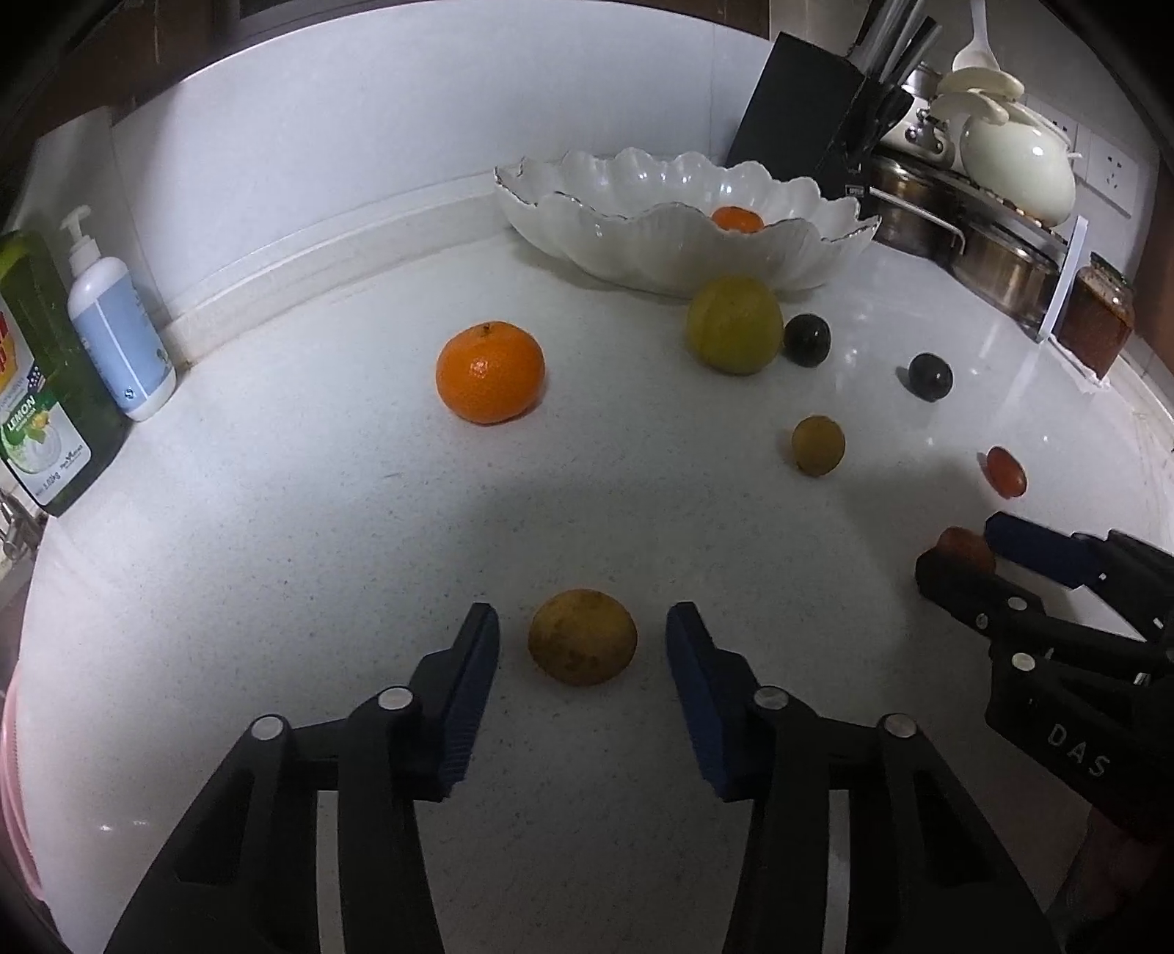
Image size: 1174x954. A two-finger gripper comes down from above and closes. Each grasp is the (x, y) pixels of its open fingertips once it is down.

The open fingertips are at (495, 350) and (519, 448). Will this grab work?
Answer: Yes

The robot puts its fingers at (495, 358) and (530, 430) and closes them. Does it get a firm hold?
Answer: Yes

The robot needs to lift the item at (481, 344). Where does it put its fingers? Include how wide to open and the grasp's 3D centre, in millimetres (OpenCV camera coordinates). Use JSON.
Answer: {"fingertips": [[416, 394], [576, 407]], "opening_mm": 74, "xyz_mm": [-38, -42, 184]}

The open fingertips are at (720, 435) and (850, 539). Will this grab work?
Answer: No

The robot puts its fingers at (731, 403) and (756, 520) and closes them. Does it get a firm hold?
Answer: No

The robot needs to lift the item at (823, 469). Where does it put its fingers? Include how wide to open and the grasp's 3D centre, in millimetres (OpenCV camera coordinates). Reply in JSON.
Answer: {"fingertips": [[762, 452], [862, 462]], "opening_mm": 47, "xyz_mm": [93, -16, 164]}

